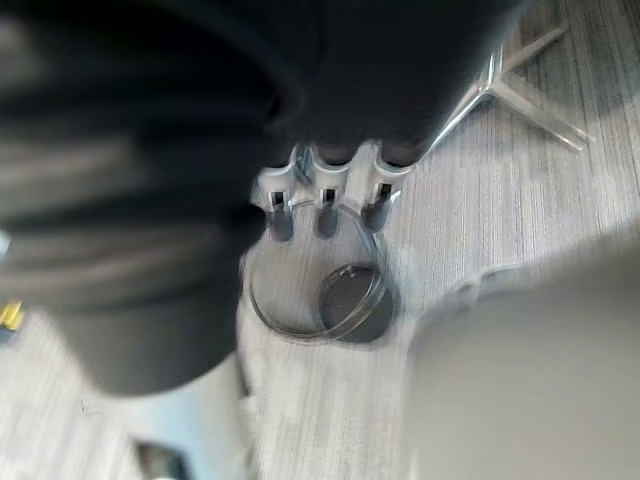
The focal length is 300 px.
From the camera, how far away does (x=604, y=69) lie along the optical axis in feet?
1.937

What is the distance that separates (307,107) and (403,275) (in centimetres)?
61.7

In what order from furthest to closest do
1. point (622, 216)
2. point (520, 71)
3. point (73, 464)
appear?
point (73, 464)
point (520, 71)
point (622, 216)

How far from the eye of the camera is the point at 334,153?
113mm

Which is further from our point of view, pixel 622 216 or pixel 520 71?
pixel 520 71

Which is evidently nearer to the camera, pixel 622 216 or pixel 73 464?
pixel 622 216

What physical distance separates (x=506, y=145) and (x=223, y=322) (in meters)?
0.749

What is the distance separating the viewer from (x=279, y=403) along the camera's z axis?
0.652m

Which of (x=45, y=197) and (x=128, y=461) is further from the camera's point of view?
(x=128, y=461)

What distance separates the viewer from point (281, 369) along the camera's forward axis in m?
0.679

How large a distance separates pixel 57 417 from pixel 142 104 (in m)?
1.324

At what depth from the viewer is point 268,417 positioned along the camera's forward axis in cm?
65.1

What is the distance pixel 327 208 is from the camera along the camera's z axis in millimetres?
178

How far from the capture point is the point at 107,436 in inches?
32.58

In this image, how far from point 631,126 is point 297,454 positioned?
884mm

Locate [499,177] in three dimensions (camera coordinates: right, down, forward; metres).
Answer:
(0.384, -0.150, 0.615)

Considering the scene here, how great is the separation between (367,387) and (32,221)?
0.621 m

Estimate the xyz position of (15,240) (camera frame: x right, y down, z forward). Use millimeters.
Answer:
(-42, -2, 43)

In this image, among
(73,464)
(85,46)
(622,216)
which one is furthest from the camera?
(73,464)

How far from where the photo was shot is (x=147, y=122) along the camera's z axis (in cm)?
4.2

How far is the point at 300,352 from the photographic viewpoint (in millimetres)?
674

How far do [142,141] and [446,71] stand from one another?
5.0cm

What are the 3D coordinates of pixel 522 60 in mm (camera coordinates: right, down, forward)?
(463, -417, 656)
